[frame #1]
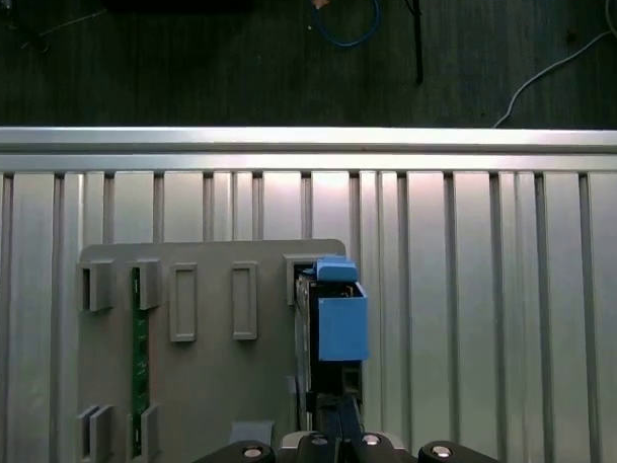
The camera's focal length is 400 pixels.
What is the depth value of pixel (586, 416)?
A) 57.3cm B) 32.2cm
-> B
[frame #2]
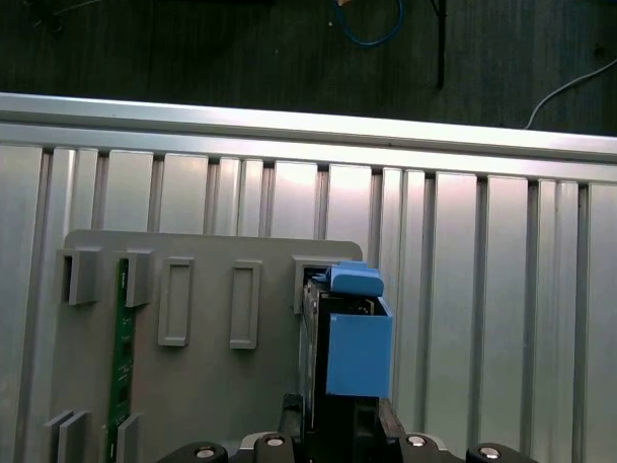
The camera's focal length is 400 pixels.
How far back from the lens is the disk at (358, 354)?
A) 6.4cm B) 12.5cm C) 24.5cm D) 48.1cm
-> B
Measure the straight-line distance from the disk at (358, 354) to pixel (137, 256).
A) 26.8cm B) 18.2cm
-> B
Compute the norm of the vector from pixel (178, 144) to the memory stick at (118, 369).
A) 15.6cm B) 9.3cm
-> A
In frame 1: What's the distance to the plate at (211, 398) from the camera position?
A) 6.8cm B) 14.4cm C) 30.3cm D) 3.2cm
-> C
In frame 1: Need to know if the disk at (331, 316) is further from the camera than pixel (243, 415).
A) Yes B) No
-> B
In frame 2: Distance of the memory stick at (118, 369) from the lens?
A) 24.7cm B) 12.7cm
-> A
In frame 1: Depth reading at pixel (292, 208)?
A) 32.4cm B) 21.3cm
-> A
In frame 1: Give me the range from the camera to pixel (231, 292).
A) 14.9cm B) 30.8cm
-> B
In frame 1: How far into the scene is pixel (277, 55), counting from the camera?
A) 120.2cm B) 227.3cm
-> A
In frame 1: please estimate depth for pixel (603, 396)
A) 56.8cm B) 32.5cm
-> B
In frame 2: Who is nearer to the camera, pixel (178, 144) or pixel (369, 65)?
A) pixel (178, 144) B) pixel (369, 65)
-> A
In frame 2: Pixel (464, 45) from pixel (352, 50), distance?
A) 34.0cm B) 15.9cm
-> A
